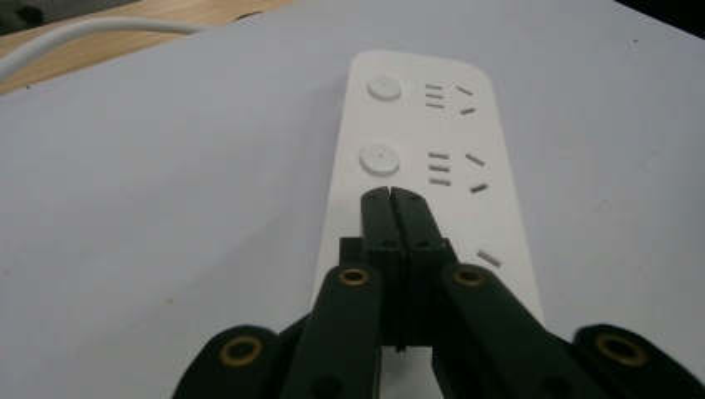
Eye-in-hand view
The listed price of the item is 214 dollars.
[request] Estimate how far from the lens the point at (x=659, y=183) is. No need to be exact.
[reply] Close to 18 cm.
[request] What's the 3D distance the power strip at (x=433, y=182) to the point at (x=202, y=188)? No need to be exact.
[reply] Straight line: 10 cm.
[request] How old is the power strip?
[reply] Its age cannot be determined from the photo.
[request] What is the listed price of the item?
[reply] 214 dollars
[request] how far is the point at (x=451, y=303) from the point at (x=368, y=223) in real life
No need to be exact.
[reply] Around 3 cm, point to point.
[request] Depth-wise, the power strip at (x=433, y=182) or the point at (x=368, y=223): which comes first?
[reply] The point at (x=368, y=223) is the nearer one.
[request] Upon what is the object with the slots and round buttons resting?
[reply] The white power strip is resting on a pale, flat surface.
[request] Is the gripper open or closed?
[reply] The gripper is closed.
